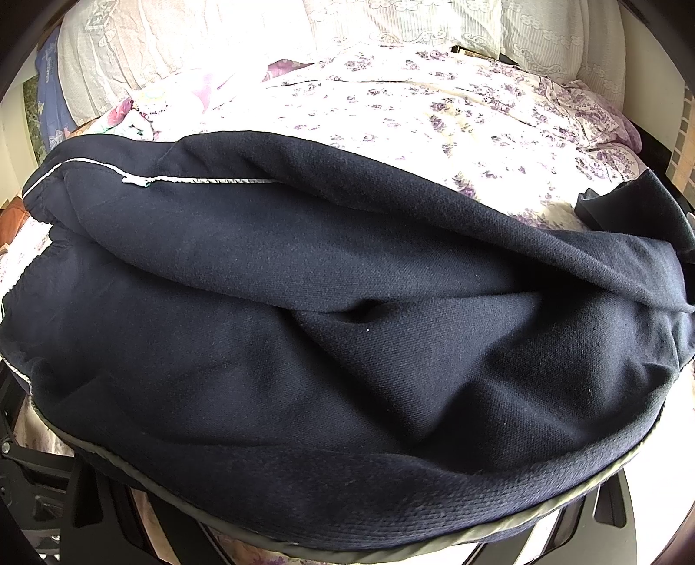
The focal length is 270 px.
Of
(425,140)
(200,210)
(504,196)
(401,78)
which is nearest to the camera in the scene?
(200,210)

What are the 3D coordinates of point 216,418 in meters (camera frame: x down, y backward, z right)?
(0.044, -0.082, -0.049)

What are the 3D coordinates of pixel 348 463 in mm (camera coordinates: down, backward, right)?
(48, -67, 0)

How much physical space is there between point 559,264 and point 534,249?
0.039 ft

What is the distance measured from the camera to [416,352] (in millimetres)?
84

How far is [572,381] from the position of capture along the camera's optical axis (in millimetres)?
63

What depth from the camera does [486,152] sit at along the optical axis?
0.237 meters

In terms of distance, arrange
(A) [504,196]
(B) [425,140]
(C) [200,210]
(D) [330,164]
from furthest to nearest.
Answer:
(B) [425,140] > (A) [504,196] > (C) [200,210] > (D) [330,164]

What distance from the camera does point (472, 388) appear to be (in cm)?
8.0

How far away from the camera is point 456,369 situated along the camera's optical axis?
84 mm

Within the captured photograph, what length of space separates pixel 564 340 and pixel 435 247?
0.063 m

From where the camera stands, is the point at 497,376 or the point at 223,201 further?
the point at 223,201

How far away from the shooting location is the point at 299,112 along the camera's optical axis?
33.4 cm

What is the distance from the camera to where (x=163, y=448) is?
6.9 cm

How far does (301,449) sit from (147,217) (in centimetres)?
14.9

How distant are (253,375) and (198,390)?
0.96 inches

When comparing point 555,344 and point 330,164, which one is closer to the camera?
point 555,344

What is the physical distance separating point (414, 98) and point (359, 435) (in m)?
0.490

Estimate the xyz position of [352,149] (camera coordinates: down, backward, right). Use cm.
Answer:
(-13.4, -22.0, 0.2)

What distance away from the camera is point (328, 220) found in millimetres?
118

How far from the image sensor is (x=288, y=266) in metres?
0.106

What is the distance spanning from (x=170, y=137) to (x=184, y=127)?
3.6 cm

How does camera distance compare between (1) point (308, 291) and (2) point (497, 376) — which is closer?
(2) point (497, 376)
